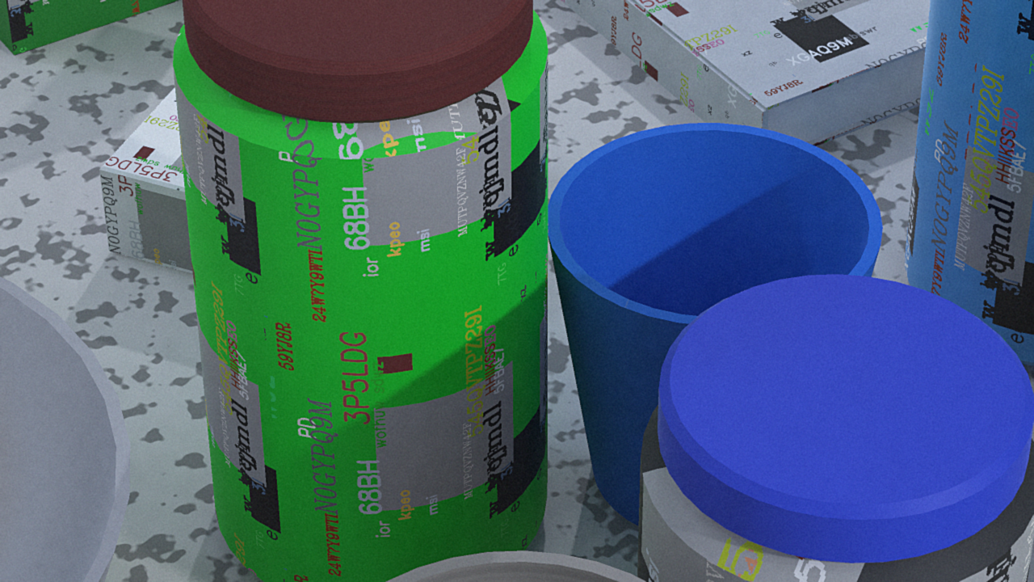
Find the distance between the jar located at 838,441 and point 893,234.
23.4 centimetres

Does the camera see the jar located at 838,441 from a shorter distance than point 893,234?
Yes

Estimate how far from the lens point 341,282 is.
59.6 centimetres

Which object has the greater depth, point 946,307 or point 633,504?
Point 633,504

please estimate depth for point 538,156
60.9 centimetres

